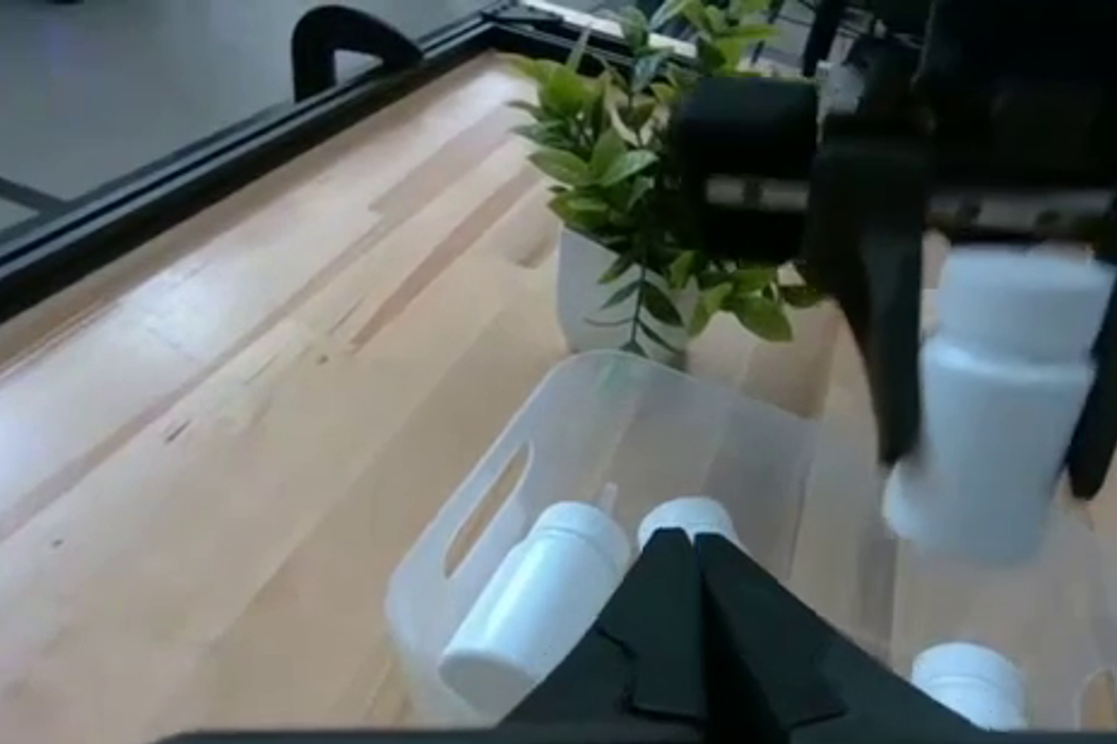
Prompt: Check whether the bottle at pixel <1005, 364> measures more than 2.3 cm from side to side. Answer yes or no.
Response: Yes.

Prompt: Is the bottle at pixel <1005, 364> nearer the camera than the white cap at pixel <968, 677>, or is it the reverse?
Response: The bottle.

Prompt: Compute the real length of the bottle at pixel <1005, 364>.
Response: 0.073 m.

